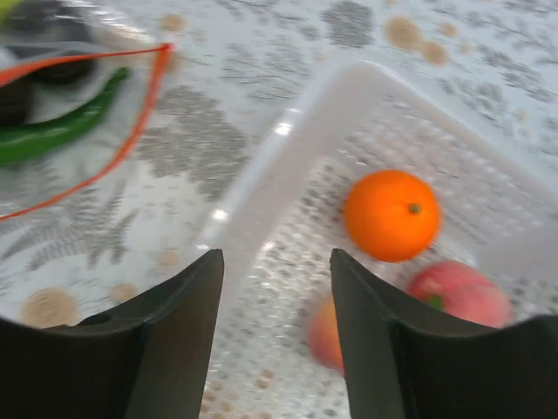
Would the red fruit at (448, 285) sit on the left once the photo is rotated through 180 degrees?
yes
For the shortest reach from an image edge to the orange fruit at (392, 213), should the arm enter from the left or right edge?
right
